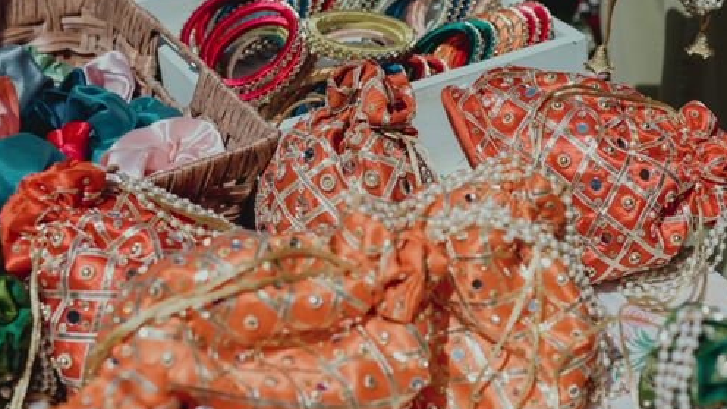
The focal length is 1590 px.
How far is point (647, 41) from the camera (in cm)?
139.8
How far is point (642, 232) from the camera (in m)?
0.967
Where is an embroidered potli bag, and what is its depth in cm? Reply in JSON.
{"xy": [286, 336], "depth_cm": 82.4}
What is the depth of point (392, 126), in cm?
96.2
